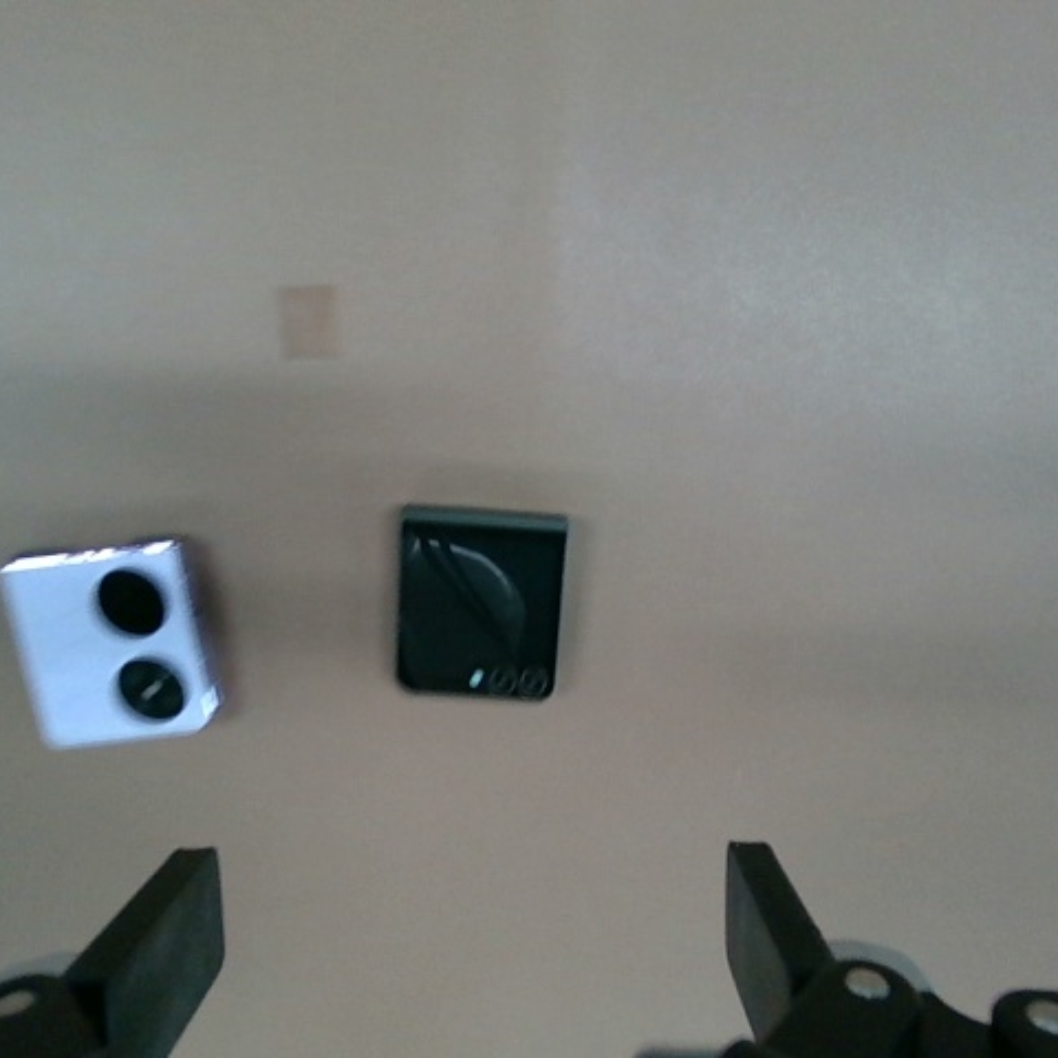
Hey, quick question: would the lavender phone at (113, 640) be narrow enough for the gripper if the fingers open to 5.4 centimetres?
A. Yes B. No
B.
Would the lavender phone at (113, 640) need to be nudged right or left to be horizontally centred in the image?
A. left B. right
B.
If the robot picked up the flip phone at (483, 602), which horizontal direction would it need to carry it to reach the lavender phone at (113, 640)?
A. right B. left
B.
